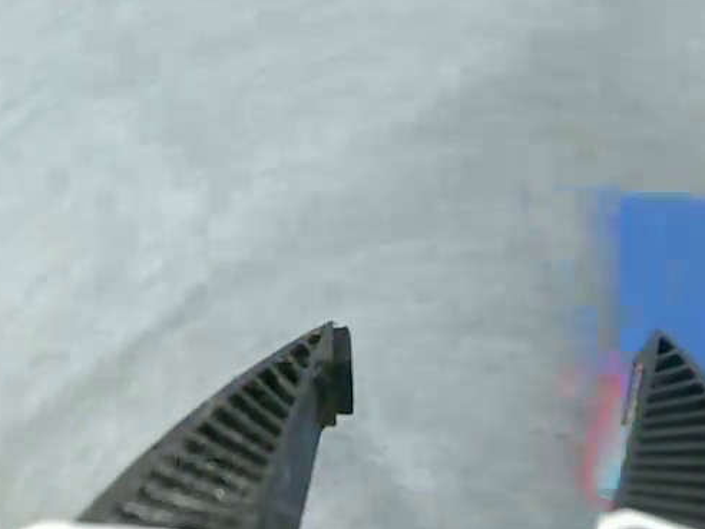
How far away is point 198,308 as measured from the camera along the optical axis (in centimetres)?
34.8

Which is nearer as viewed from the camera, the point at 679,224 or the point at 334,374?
the point at 334,374

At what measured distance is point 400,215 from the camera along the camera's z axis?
0.331 m

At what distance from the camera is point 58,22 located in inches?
15.41

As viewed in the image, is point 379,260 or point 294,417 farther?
point 379,260

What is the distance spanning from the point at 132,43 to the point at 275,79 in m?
0.092

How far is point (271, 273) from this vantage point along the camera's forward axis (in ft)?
1.121

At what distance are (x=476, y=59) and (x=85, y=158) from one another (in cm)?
22.6

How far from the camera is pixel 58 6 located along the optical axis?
392 mm

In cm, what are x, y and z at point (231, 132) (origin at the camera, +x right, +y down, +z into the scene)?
(-6.7, -7.3, 35.8)

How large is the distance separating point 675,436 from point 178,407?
28.7 cm

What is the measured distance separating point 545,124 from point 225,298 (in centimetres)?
18.8

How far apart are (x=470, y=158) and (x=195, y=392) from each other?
0.606 feet

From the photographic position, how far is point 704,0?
315 mm

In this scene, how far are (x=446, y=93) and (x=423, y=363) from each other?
140 millimetres

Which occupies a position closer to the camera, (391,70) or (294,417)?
(294,417)

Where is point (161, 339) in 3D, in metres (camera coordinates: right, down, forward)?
(-0.100, 0.039, 0.350)

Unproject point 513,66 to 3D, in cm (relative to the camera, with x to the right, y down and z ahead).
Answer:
(8.4, -10.3, 33.0)

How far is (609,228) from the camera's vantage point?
310mm

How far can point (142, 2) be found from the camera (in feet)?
1.242

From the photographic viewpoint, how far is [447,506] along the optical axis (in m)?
0.309
